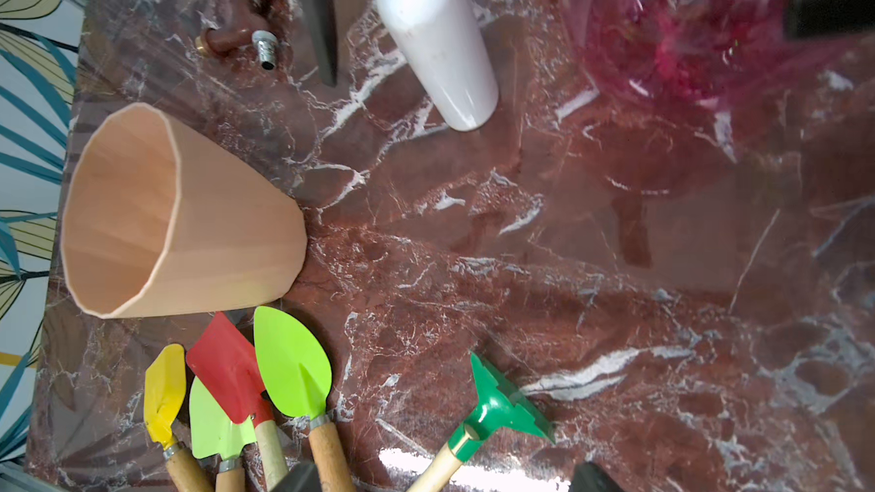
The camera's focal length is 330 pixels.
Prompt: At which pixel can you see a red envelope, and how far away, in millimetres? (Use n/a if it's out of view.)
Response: n/a

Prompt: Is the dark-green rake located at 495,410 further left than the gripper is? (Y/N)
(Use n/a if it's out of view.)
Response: N

